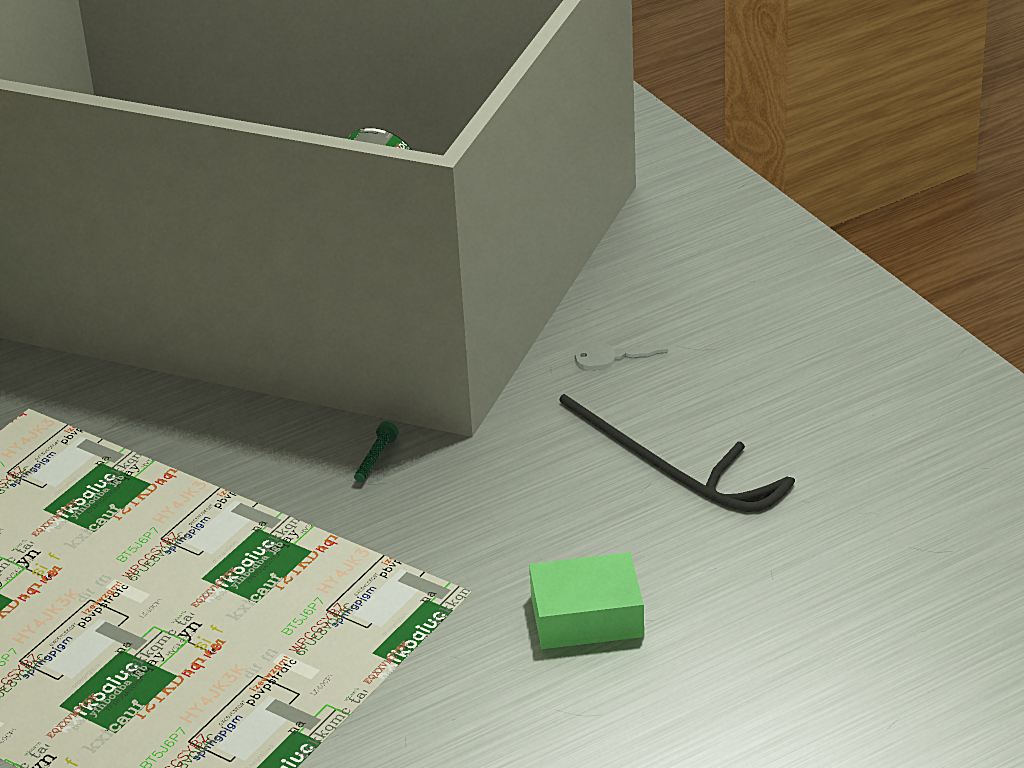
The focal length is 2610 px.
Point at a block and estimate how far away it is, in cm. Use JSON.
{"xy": [586, 600], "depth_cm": 125.7}
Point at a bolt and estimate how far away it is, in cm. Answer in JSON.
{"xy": [384, 437], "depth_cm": 138.9}
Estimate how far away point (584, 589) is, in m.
1.264
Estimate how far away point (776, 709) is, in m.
1.221
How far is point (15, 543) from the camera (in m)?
1.345
